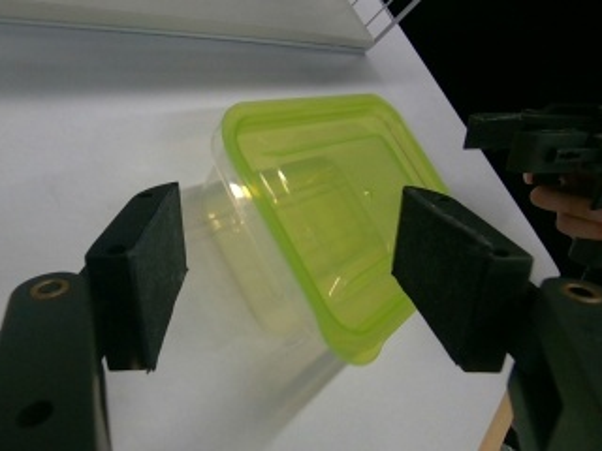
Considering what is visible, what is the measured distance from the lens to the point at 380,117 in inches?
9.88

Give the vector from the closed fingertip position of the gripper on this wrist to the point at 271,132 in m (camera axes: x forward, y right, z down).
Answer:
(0.085, -0.009, -0.039)

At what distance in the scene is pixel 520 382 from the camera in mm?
76

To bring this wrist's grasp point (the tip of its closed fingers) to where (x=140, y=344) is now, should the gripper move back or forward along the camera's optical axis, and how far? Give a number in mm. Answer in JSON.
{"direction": "back", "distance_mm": 31}

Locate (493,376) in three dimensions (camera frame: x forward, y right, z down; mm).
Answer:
(300, 135, 107)

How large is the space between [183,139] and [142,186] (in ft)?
0.135

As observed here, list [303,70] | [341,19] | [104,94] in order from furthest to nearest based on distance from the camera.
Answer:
1. [341,19]
2. [303,70]
3. [104,94]

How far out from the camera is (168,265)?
96mm

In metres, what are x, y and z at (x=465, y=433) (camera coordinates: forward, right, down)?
(0.251, 0.097, 0.124)

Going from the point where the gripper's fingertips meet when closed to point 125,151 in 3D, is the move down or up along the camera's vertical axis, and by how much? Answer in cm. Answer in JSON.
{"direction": "up", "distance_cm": 3.0}

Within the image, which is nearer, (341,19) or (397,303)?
(397,303)

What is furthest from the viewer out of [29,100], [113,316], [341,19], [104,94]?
[341,19]

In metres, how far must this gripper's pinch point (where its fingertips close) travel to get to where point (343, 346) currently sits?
0.064

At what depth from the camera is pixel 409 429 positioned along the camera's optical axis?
0.221 m

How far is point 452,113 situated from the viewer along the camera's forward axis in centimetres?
50.0

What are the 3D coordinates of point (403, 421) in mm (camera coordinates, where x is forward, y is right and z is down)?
(221, 54, 104)

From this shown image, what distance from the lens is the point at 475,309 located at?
8.1cm

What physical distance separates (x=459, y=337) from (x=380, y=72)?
0.377 m

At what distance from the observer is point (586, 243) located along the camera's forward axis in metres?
0.318

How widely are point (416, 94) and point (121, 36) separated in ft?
1.086

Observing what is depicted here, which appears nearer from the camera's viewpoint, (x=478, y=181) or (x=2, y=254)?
(x=2, y=254)

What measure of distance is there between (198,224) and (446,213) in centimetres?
12.6

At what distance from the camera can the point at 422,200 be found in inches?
4.04

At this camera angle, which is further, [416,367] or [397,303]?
[416,367]

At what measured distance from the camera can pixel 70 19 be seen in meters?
0.188

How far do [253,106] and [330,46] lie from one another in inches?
8.34

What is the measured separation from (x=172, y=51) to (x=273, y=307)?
158 millimetres
